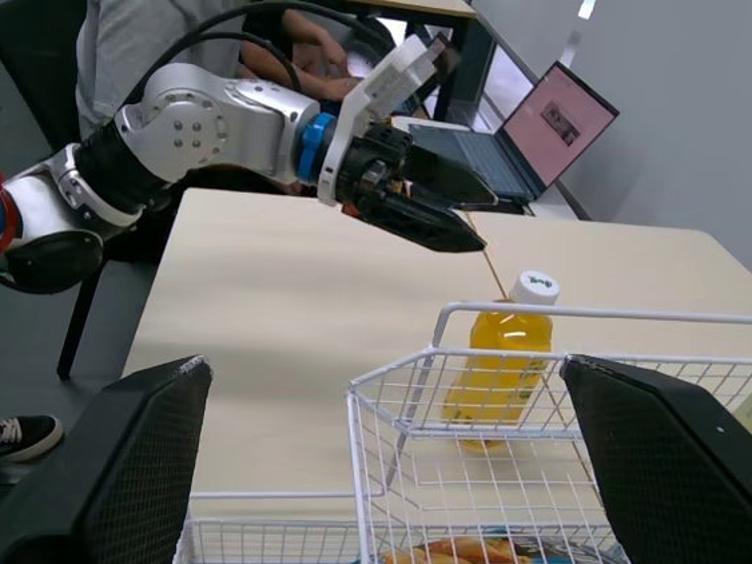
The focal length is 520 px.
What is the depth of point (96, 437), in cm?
6.6
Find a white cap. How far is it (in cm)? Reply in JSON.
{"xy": [533, 288], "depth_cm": 36.0}
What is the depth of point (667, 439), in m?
0.072
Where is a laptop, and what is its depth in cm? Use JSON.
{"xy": [560, 116], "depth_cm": 121.3}
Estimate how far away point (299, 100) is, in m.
0.362
